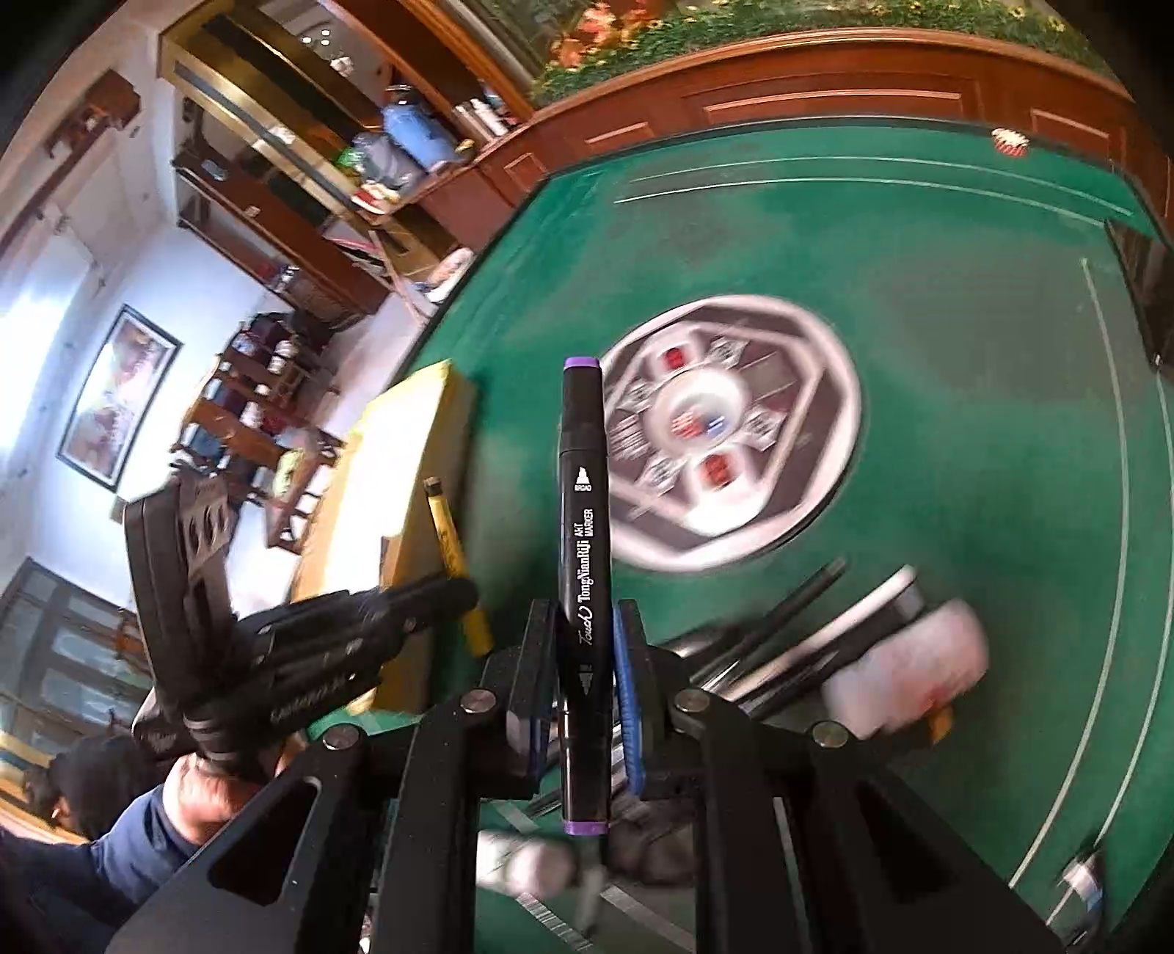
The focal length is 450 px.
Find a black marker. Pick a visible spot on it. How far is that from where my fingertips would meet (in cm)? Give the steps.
Where the fingertips would meet: at (588, 619), depth ≈ 12.9 cm
Black marker: at (585, 555), depth ≈ 12.5 cm
Ahead = object depth - fingertip depth = 12.5 - 12.9 = -0.4 cm
Right of the fingertips ≈ -0.1 cm
Down from the fingertips ≈ -2.0 cm
Straight-line distance = √(ahead² + right² + down²) = √((-0.4)² + (-0.1)² + (-2.0)²) = 2.0 cm
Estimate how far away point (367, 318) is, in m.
3.59
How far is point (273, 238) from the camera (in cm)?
261.6
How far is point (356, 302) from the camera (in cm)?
338.1
